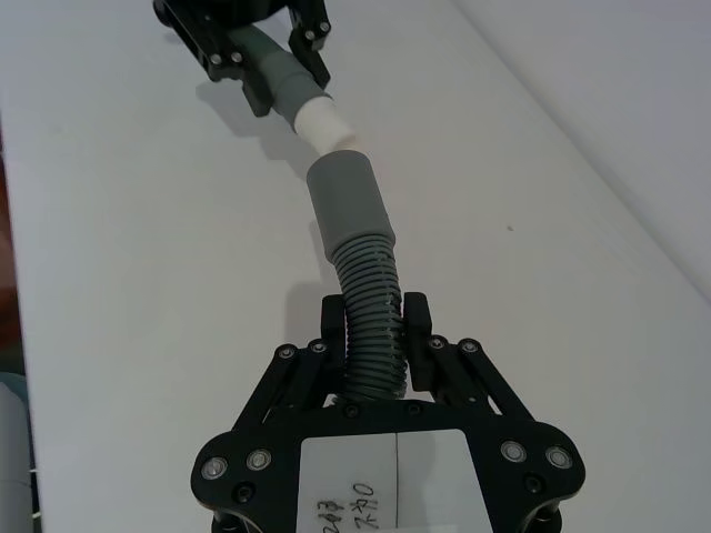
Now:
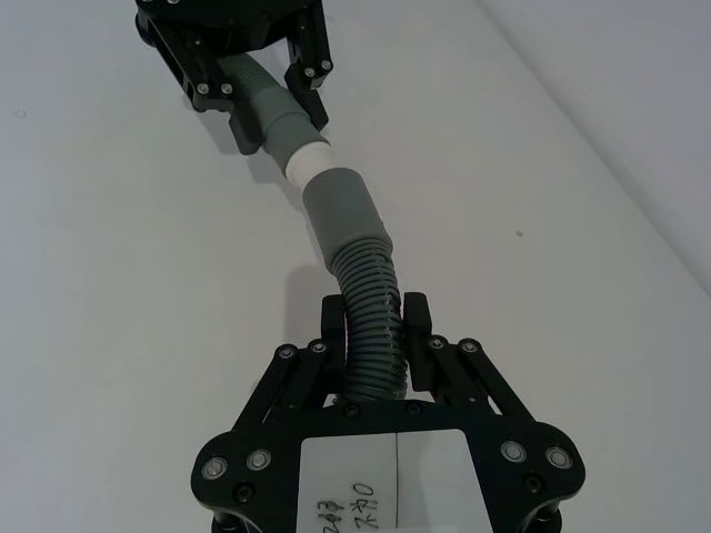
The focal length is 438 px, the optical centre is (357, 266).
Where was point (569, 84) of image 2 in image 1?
[554, 99]
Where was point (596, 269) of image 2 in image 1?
[582, 265]
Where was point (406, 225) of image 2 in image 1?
[407, 230]
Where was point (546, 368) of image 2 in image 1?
[538, 354]
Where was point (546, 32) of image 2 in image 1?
[531, 52]
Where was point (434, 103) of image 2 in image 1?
[430, 120]
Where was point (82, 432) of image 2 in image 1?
[129, 413]
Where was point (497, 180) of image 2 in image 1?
[489, 187]
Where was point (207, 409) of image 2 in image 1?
[236, 392]
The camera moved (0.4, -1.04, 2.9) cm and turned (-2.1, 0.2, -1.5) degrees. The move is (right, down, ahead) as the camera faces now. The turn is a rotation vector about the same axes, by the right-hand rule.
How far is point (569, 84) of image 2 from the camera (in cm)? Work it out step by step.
Same point in image 1: (554, 99)
Lens distortion: small
Corrected for the turn = (554, 99) rotated by (2.1, -0.2, 1.5) degrees = (560, 86)
Parallax in x = 560 - 569 = -9 px, too small to triangulate
Depth ≈ 43.0 cm
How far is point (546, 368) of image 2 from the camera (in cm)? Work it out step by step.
Same point in image 1: (538, 354)
Lens distortion: small
Corrected for the turn = (538, 354) rotated by (2.1, -0.2, 1.5) degrees = (533, 342)
Parallax in y = 342 - 368 = -26 px
Pixels from centre = 342 - 266 = 76 px
Depth = (focal length × move down - pixels from centre × move ahead) / parallax = (438 × (-1.04) - 76 × 2.9) / (-26) = (-455.52 - 220.4) / (-26) = -675.92 / (-26) = 26.0 cm
